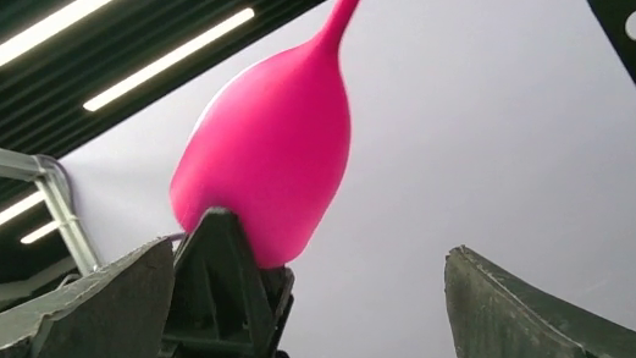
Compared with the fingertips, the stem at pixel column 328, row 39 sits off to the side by 0.8 cm right.
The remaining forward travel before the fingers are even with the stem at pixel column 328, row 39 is 10.9 cm.
